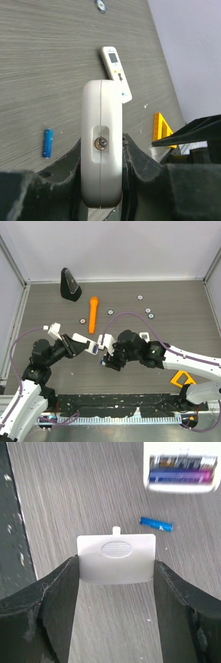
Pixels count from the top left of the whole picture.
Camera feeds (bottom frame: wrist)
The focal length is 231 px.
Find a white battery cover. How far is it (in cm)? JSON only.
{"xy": [117, 549], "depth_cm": 14.4}
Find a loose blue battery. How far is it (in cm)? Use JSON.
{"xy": [156, 524], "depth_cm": 29.4}
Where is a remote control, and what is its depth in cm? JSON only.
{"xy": [188, 442], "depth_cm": 14.6}
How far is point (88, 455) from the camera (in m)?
0.305
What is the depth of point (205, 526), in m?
0.304
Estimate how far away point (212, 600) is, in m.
0.082
